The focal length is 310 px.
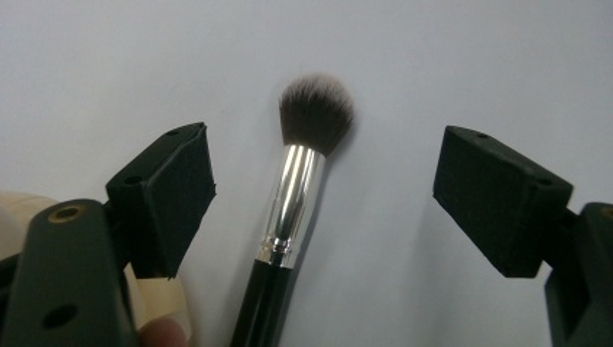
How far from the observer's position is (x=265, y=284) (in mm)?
125

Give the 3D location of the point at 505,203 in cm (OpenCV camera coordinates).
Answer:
(5.0, 0.7, 7.9)

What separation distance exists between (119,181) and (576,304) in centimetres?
10.1

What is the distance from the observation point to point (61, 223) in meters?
0.066

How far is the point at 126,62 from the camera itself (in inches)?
7.00

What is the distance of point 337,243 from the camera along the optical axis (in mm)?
143

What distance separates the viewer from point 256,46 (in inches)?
6.90

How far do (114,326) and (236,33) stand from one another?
0.169 m

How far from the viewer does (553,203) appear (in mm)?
70

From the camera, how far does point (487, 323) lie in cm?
13.1

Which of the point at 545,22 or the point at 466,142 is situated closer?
the point at 466,142

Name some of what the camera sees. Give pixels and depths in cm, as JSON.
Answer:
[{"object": "makeup brush", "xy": [292, 207], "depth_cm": 13.3}]

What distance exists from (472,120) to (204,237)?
143 mm

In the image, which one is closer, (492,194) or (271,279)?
(492,194)

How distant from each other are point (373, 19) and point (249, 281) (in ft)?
0.497

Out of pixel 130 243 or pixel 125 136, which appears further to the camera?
pixel 125 136

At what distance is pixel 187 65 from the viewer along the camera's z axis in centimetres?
17.5

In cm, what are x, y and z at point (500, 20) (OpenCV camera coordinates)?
(10.7, -8.4, 17.1)
